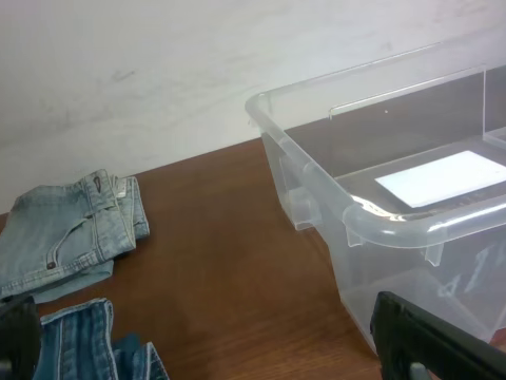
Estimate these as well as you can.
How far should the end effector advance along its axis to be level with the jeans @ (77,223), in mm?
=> 333 mm.
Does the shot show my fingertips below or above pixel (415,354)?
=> Above.
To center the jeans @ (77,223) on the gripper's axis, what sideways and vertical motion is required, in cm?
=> Left: 18.1 cm, down: 17.6 cm.
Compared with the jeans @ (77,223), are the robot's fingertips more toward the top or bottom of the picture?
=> Bottom.
